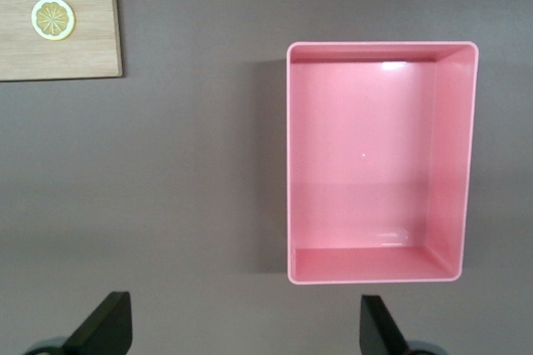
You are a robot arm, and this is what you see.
How far to the left or right of where the gripper is pointing is the salmon-pink bin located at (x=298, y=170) in millimetres? -> 51 millimeters right.
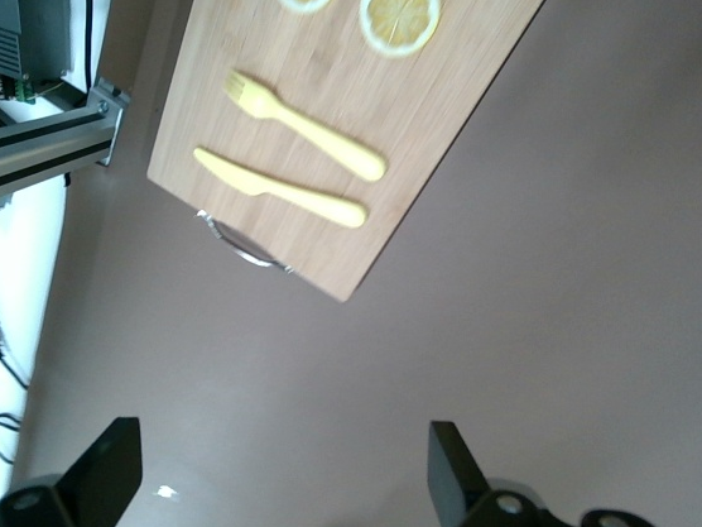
How far to the left or right of where the gripper is pointing is the wooden board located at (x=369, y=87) in millimetres? -> 51 millimeters right.
